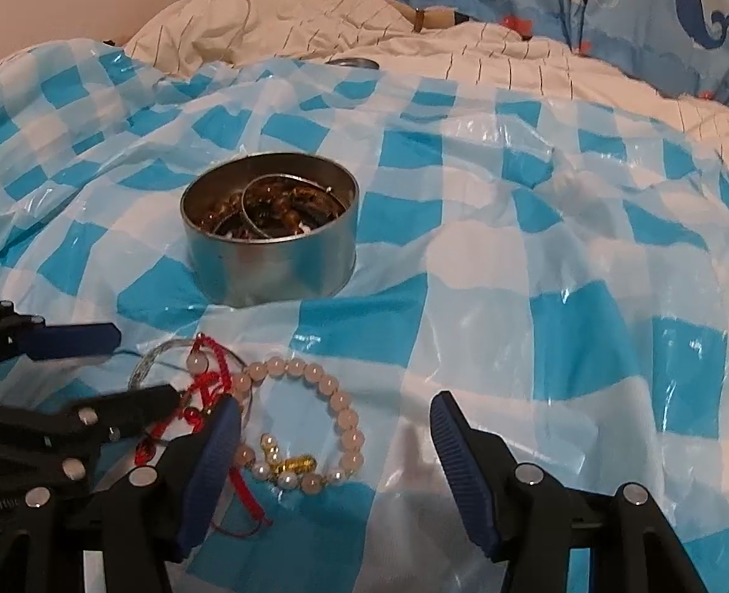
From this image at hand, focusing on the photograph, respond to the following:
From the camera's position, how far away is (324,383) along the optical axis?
6.06 inches

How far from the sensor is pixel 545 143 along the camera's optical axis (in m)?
0.326

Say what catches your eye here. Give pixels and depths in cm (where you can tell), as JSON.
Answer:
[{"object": "red cord bracelet", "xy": [210, 385]}, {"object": "thin cable", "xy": [248, 4]}, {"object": "round metal tin", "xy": [272, 257], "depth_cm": 17.2}, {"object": "silver bangle", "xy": [146, 358]}, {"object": "round metal lid", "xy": [356, 63], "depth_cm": 58.5}, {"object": "rumpled white quilt", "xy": [310, 15], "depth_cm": 72.5}]

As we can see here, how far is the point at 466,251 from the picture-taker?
20.0 cm

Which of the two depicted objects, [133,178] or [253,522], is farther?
[133,178]

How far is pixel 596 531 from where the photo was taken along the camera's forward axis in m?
0.061

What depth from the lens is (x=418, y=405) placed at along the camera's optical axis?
5.72 inches

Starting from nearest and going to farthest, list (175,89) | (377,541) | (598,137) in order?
(377,541), (598,137), (175,89)

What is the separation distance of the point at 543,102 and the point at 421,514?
0.433m

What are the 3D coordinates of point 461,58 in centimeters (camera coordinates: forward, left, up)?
(59.3, -18.7, 43.8)

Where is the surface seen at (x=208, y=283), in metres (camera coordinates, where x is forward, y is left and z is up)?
(0.191, 0.083, 0.007)

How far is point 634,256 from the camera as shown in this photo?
0.170 metres

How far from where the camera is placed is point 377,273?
0.696 feet

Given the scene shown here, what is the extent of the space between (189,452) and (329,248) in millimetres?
124

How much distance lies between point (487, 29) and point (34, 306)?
0.953 meters

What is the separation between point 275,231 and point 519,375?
156 millimetres

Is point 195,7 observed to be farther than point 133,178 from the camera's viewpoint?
Yes

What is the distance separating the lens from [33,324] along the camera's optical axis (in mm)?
132
